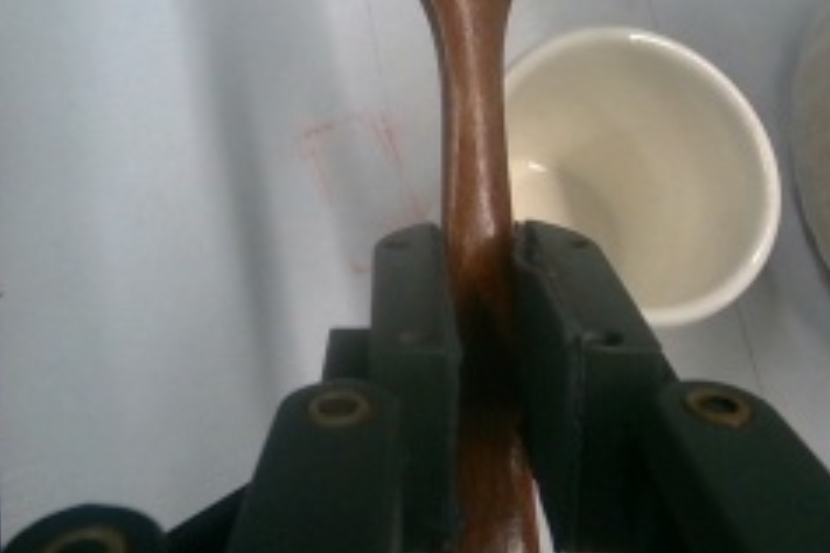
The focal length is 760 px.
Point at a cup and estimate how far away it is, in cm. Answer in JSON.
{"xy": [639, 141], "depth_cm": 18.5}
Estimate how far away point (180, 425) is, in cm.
18.8
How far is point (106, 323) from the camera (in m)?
0.19
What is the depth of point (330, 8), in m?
0.23
